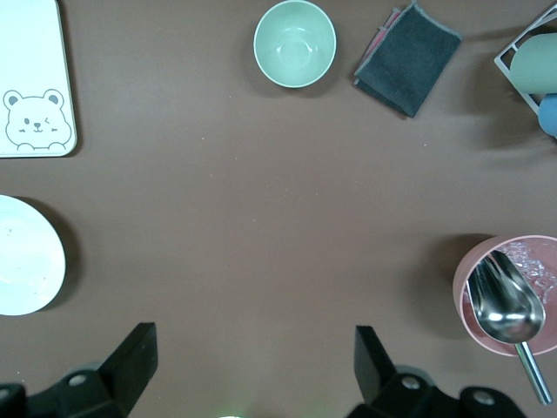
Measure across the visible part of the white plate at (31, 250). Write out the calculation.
True span ~ 19.4 cm
Edges: (32, 207), (32, 311)
Apparent span = 311 - 207 = 104 px
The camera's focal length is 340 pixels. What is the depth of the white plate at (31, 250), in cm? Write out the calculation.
Distance from the camera = focal length * true span / apparent span = 340 * 19.4 / 104 = 63.4 cm
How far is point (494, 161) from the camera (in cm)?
56.0
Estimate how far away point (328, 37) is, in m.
0.502
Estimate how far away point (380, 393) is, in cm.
10.2
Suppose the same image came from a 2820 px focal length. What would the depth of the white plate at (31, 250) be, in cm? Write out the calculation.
Distance from the camera = focal length * true span / apparent span = 2820 * 19.4 / 104 = 526.0 cm
